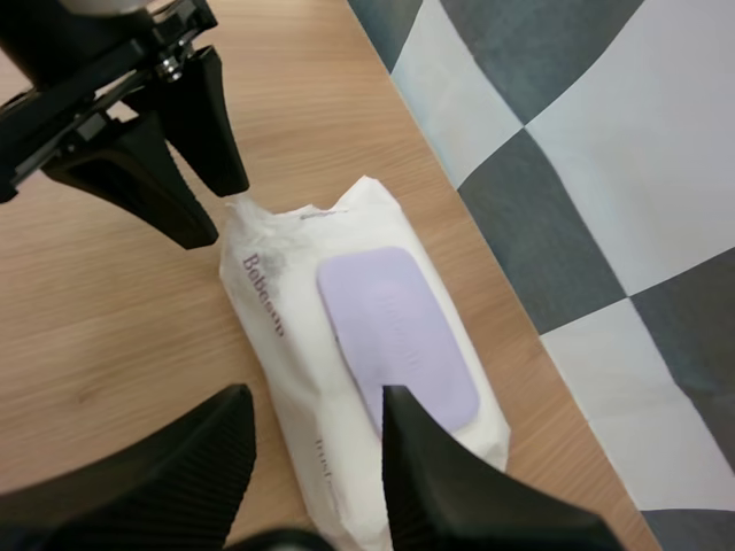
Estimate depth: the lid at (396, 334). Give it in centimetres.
24.7cm, roughly.

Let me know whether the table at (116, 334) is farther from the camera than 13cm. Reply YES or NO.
YES

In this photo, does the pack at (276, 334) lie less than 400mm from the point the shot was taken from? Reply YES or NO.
YES

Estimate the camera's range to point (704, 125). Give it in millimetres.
It's 249mm away.

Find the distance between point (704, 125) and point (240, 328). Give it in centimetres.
Straight line: 29.7cm.

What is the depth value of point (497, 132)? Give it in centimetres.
Point (497, 132) sits about 38.2cm away.

